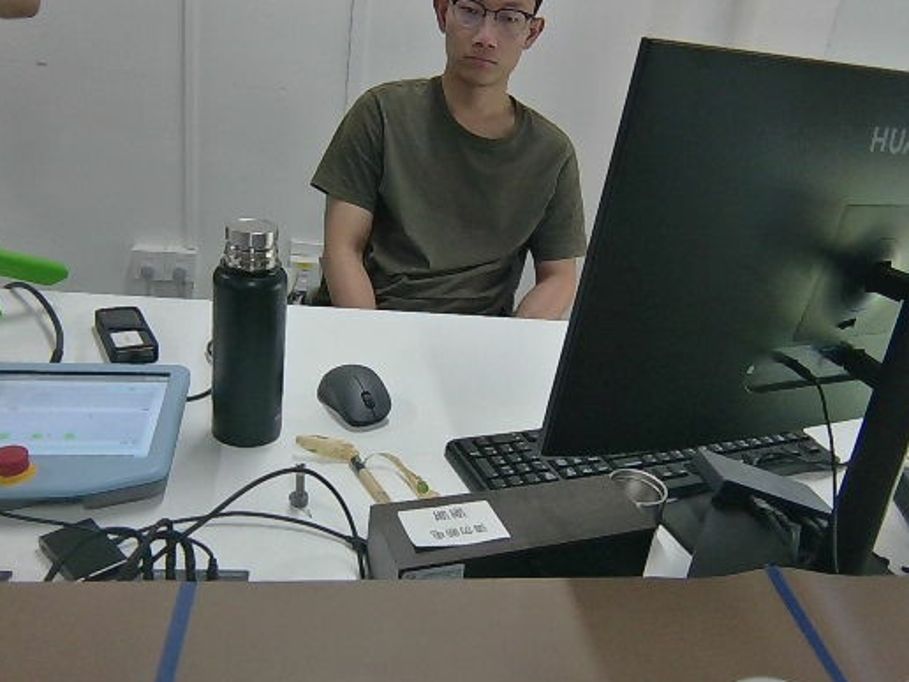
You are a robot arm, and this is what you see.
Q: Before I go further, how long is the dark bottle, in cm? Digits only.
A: 23.2
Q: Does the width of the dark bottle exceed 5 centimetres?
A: yes
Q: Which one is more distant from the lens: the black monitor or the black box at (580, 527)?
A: black box
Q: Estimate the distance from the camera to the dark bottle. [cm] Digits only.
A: 76.6
